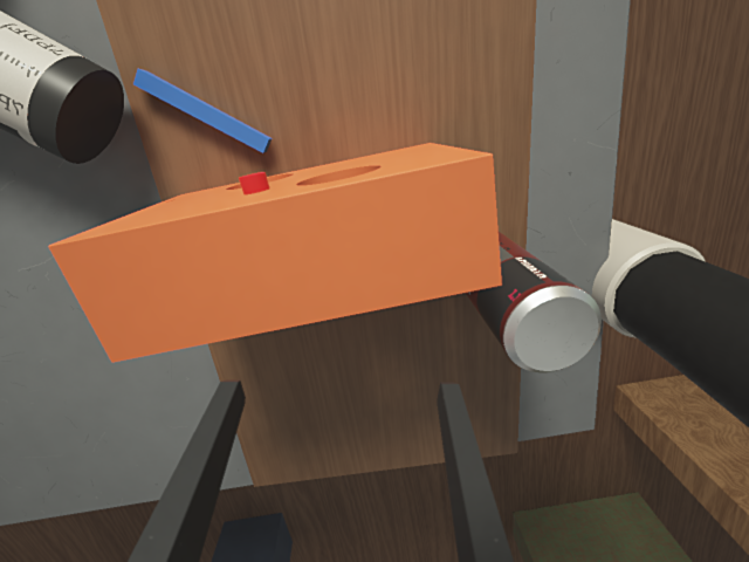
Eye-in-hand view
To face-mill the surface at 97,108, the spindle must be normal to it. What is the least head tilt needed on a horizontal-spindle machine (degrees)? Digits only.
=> 0
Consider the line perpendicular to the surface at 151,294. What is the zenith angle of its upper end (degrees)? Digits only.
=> 0
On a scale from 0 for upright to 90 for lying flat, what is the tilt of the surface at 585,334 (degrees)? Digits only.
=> 90
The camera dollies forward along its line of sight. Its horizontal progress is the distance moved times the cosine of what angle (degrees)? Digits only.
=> 68
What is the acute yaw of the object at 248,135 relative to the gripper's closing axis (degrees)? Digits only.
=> 27
